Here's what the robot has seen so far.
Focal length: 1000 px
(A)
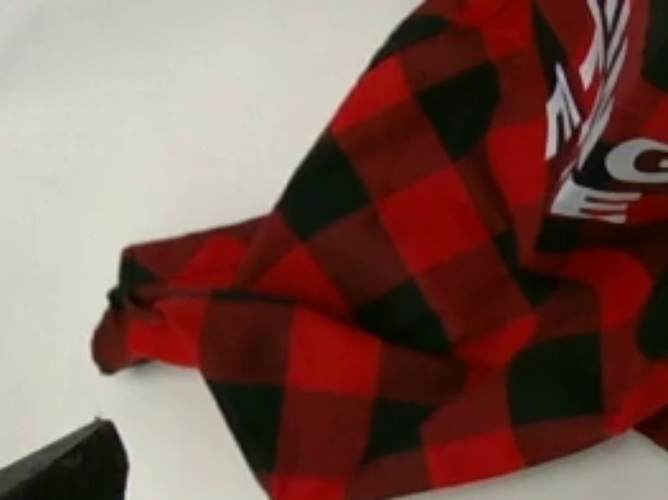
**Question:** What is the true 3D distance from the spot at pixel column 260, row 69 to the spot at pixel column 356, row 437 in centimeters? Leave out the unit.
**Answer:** 24

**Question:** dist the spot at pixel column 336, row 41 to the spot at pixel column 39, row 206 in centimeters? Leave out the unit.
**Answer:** 20

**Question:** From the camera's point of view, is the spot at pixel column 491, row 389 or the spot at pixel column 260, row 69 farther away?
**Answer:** spot at pixel column 260, row 69

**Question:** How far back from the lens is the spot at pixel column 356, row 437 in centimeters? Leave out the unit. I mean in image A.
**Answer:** 44

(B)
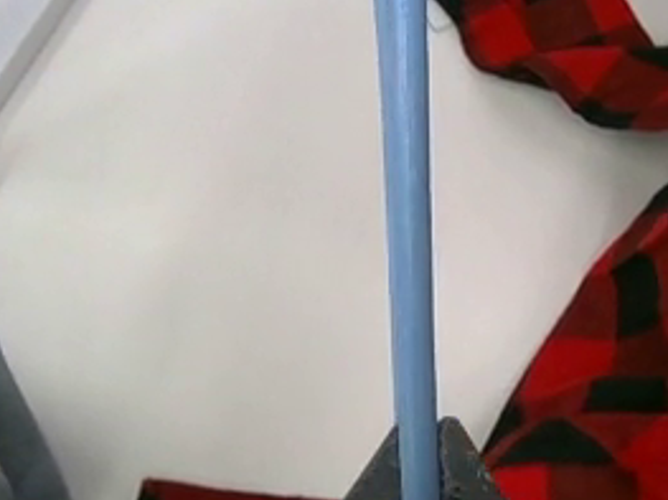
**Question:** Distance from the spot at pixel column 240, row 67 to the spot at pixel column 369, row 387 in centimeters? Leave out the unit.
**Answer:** 21

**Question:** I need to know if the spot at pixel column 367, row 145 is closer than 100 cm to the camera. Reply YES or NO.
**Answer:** YES

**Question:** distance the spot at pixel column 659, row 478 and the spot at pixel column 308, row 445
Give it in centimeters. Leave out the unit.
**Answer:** 18

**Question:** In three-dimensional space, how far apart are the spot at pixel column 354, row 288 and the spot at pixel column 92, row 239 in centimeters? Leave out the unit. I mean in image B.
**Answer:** 14

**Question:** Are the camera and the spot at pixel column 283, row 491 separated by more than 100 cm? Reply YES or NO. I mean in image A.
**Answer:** NO

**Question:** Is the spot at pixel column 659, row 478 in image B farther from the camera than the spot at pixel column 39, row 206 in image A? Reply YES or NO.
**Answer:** NO

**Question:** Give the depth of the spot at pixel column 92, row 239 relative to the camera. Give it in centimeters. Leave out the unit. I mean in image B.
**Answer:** 55

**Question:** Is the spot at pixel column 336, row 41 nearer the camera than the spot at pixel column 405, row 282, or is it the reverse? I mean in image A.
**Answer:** spot at pixel column 405, row 282

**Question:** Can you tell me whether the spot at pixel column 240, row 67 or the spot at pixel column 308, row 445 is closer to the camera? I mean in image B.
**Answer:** spot at pixel column 308, row 445

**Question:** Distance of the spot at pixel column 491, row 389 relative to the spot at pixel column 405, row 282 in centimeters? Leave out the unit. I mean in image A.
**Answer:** 7

